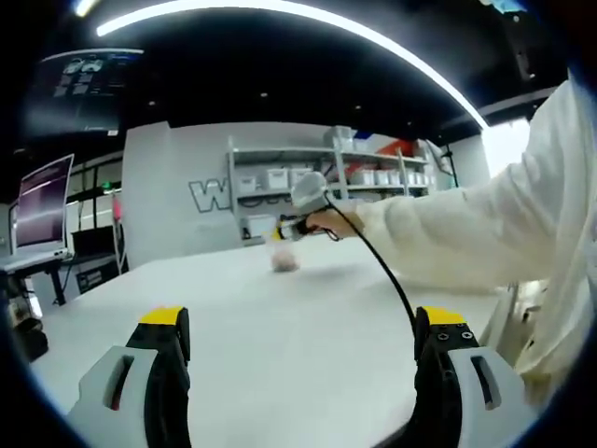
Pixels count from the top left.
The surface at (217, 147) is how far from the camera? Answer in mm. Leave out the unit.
2715
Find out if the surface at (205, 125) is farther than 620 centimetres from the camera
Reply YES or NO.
NO
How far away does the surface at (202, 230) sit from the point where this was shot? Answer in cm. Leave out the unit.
259.5
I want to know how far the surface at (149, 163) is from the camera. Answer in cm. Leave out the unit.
226.9
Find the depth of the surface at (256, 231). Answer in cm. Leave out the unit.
265.1
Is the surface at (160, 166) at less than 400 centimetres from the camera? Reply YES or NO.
YES
